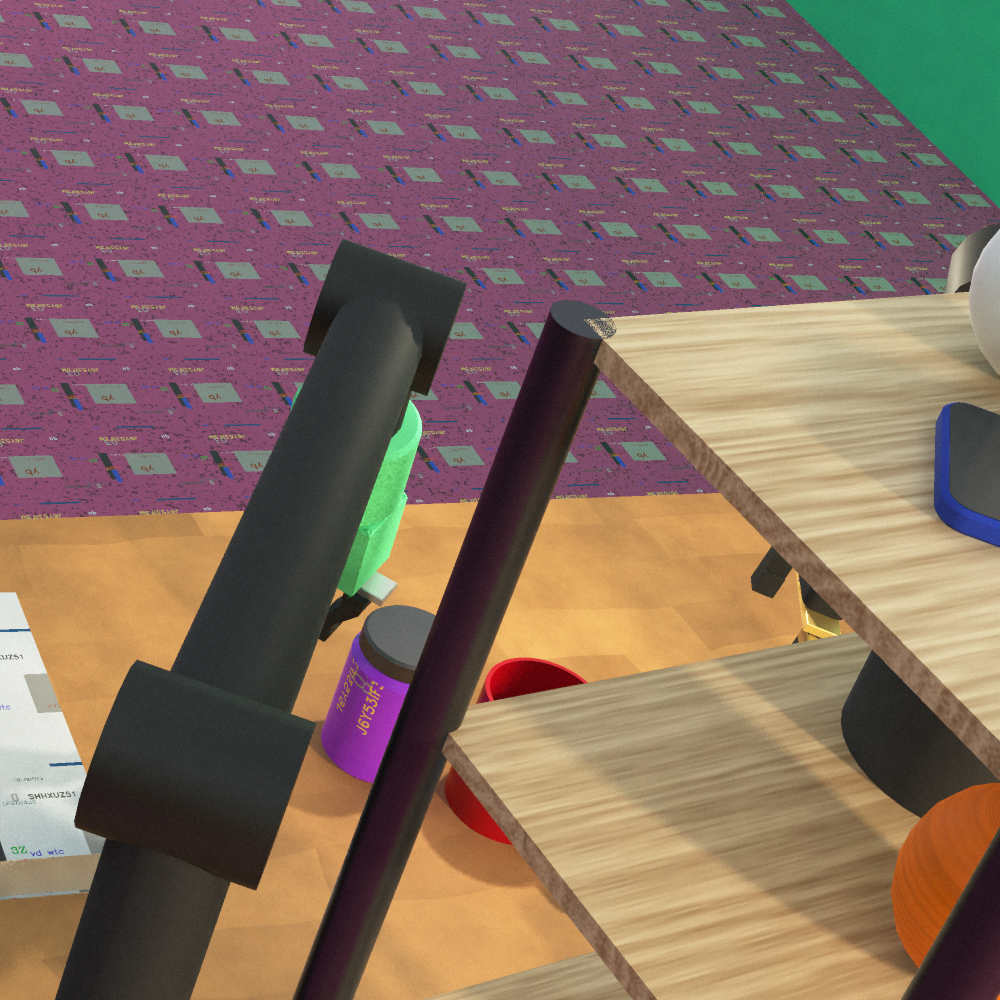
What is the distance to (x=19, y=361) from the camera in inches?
135.74

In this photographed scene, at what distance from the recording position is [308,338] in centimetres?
125.6

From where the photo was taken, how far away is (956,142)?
5190mm

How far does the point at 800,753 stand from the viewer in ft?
2.831

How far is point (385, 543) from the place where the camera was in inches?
54.29

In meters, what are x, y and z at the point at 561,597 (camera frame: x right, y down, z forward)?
(0.046, 0.073, 1.785)

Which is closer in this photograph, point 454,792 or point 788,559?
point 788,559

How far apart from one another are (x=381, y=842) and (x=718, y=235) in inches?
148.51

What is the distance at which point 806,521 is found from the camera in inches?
26.52

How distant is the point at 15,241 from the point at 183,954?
2.955 m

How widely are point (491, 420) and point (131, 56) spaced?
1159 millimetres

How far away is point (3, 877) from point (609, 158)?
11.339 ft

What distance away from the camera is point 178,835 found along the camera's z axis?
0.851 metres

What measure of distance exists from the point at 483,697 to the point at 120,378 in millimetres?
2074

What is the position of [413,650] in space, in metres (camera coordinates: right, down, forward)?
(-0.055, 0.095, 1.504)

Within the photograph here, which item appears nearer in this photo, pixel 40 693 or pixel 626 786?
pixel 626 786

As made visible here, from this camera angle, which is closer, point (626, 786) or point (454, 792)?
point (626, 786)

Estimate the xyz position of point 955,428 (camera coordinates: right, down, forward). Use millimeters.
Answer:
(139, -22, 730)

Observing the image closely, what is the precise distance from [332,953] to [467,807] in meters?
0.672

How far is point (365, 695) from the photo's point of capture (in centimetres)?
150.7

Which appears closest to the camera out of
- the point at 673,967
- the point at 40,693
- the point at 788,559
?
the point at 788,559

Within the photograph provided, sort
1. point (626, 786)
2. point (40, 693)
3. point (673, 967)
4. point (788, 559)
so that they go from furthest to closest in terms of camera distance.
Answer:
1. point (40, 693)
2. point (626, 786)
3. point (673, 967)
4. point (788, 559)

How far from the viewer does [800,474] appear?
694 mm
